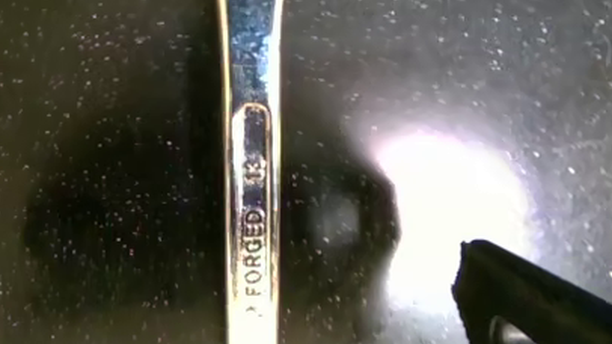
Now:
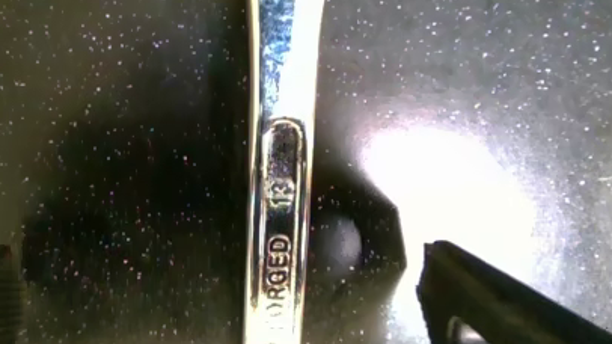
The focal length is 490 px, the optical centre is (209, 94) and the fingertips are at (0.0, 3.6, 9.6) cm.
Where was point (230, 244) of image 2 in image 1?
[213, 220]
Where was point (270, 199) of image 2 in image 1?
[244, 176]
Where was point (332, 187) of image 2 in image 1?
[304, 165]
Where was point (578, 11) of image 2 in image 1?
out of view
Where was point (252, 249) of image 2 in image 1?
[229, 222]
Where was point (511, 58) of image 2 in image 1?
[465, 41]
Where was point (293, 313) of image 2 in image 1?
[269, 279]
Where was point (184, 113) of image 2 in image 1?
[167, 102]
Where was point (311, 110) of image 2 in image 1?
[278, 95]
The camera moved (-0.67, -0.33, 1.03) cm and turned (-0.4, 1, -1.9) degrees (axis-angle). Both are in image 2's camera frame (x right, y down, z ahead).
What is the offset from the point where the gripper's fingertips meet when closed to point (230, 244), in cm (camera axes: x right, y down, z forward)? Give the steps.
In image 1: (213, 220)
Lens distortion: small
Without the rotation = (213, 220) rotated by (0.4, -1, 1.9) degrees = (200, 216)
Shift in x = 200 − 230 = -30 px
Pixels from centre = 200 − 209 = -9 px
Depth = (focal length × move right − pixels from centre × move ahead) ÷ shift = (490 × (-0.67) − (-9) × 1.03) ÷ (-30) = (-328.3 − (-9.27)) ÷ (-30) = -319.03 ÷ (-30) = 10.6 cm
Right of the camera = (x − centre x) × depth ÷ focal length = (230 − 209) × 10.6 ÷ 490 = 0.5 cm
Down from the camera = (y − centre y) × depth ÷ focal length = (244 − 94) × 10.6 ÷ 490 = 3.2 cm
Offset = (right, down, depth) − fingertips = (0.5, 3.2, 10.6) − (0.0, 3.6, 9.6) = (0.5, -0.4, 1.0) cm
Between the fingers? maybe
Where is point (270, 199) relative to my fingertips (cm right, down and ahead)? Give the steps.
In image 1: (244, 176)
Lens distortion: small
Without the rotation = (244, 176) rotated by (0.4, -1, 1.9) degrees = (233, 173)
Shift in x = 233 − 270 = -37 px
Pixels from centre = 233 − 209 = 24 px
Depth = (focal length × move right − pixels from centre × move ahead) ÷ shift = (490 × (-0.67) − 24 × 1.03) ÷ (-37) = (-328.3 − 24.72) ÷ (-37) = -353.02 ÷ (-37) = 9.5 cm
Right of the camera = (x − centre x) × depth ÷ focal length = (270 − 209) × 9.5 ÷ 490 = 1.2 cm
Down from the camera = (y − centre y) × depth ÷ focal length = (199 − 94) × 9.5 ÷ 490 = 2.0 cm
Offset = (right, down, depth) − fingertips = (1.2, 2.0, 9.5) − (0.0, 3.6, 9.6) = (1.2, -1.6, -0.1) cm
Between the fingers? maybe
